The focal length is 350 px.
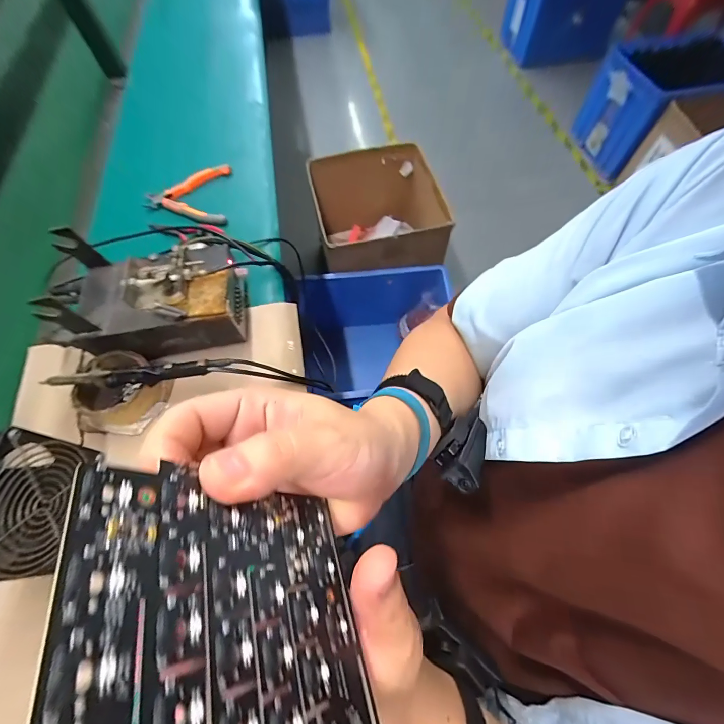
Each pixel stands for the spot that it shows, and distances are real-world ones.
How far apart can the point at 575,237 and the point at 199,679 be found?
0.314 m

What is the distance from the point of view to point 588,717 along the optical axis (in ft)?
0.686

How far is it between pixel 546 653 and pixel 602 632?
0.167ft

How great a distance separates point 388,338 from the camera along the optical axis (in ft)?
4.384

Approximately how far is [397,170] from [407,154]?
0.237 ft

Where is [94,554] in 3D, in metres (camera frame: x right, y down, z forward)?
(-0.072, 0.052, 0.093)

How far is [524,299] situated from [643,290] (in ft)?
0.314

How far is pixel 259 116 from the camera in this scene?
72.8cm

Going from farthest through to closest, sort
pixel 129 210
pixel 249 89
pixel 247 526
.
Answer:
pixel 249 89 → pixel 129 210 → pixel 247 526

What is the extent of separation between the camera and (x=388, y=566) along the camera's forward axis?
0.140m

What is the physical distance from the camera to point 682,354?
0.589ft

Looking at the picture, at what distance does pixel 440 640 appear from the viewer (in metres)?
0.257

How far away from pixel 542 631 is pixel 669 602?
0.118 metres

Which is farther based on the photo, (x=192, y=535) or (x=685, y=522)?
(x=685, y=522)

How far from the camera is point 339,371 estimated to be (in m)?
1.371

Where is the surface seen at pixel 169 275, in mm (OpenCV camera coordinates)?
(-225, -101, 404)

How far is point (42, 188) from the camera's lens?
64.4 centimetres

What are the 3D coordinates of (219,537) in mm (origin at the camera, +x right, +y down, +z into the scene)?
(-52, 64, 127)

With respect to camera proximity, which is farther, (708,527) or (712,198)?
(712,198)

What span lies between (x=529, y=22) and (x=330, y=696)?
201.9 cm

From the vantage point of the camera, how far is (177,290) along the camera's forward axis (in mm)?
407

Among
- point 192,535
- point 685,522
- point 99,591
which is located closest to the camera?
point 99,591

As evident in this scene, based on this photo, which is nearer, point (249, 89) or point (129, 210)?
point (129, 210)
